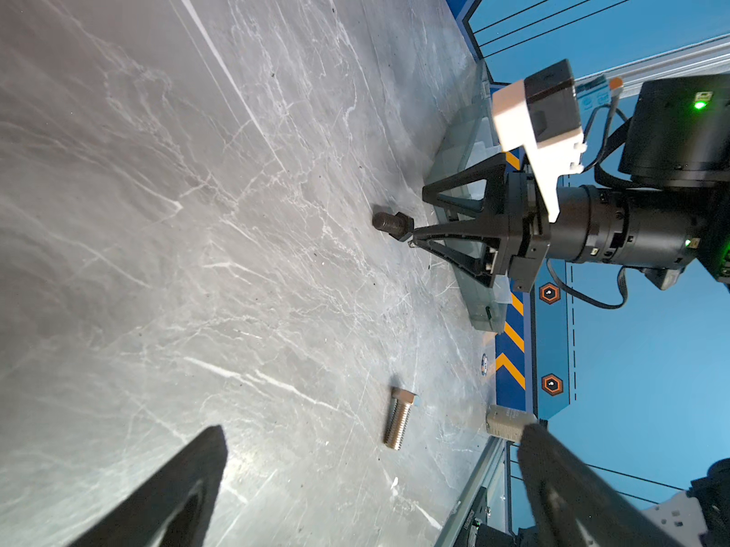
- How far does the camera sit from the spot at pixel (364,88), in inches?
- It's about 10.6 in away.
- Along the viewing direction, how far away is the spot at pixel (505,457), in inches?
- Its depth is about 29.1 in.
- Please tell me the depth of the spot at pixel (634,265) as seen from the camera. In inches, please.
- 9.4 in or so.
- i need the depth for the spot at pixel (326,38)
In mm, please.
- It's roughly 230 mm from the lens.
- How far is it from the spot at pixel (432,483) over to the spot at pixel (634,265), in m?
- Around 0.319 m, point to point.
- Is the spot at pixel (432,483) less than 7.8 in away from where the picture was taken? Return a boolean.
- false
